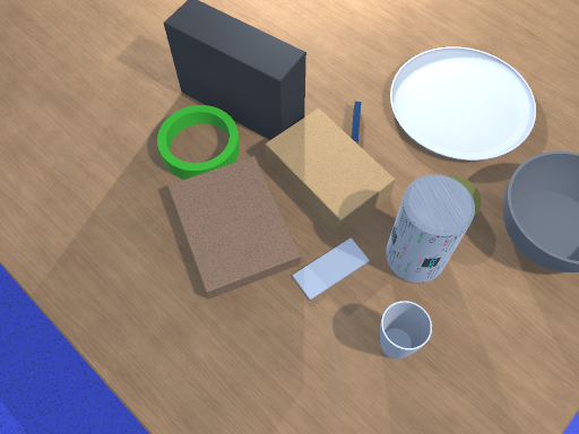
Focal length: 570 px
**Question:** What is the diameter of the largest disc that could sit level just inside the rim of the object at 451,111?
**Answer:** approximately 7.0 in

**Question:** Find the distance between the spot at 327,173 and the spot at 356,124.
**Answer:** approximately 3.8 in

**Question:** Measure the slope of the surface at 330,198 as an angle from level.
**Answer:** approximately 1 deg

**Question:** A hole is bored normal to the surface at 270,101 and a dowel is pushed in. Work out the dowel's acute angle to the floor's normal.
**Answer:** approximately 90 deg

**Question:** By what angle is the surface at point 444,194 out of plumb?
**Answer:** approximately 90 deg

